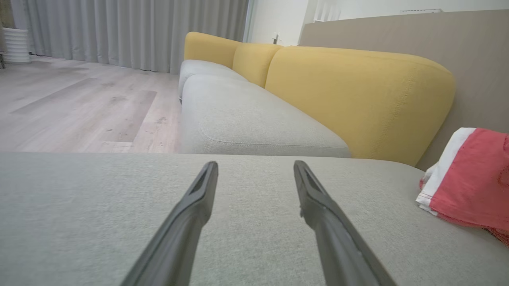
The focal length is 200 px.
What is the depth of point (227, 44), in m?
2.412
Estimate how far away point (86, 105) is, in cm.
133.5
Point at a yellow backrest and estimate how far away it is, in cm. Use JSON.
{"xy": [357, 99], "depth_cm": 74.3}
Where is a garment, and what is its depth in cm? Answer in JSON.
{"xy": [469, 179], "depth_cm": 27.7}
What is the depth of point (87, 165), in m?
0.261
